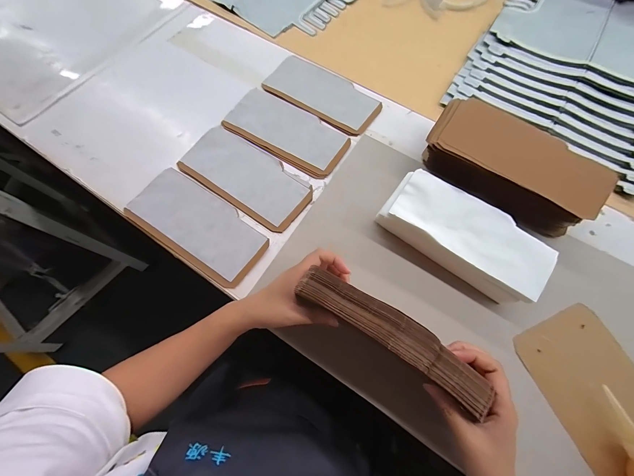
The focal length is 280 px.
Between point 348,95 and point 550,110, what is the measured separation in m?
0.37

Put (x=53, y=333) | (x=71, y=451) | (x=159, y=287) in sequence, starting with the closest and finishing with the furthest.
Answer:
(x=71, y=451) → (x=53, y=333) → (x=159, y=287)

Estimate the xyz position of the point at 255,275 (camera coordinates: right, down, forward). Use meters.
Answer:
(-0.090, 0.054, 0.405)

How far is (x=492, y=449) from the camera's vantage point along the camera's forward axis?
265 mm

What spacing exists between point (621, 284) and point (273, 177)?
53.6 cm

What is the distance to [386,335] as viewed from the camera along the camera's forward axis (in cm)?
27.7

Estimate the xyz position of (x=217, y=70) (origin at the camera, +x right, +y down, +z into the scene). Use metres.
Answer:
(-0.216, -0.363, 0.599)

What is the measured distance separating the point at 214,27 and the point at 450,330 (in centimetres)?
76.1

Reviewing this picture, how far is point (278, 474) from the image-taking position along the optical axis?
27.0cm

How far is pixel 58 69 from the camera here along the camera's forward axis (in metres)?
0.55

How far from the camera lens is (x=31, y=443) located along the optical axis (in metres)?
0.20

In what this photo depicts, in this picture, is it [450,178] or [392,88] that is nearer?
[450,178]

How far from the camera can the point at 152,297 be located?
3.854 feet

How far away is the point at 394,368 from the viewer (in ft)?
1.21

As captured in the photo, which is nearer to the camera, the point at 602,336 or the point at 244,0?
the point at 602,336

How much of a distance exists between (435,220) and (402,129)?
20.8 cm

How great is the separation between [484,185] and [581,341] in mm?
239

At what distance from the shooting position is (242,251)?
415 millimetres

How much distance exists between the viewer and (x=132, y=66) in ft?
1.80

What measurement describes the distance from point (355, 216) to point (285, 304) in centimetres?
18.8

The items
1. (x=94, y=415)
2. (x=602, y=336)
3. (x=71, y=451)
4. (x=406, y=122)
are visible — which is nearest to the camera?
(x=71, y=451)

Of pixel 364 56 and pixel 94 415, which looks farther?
pixel 364 56

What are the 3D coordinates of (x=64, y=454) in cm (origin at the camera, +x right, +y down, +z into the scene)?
(-19.1, 16.4, 21.0)
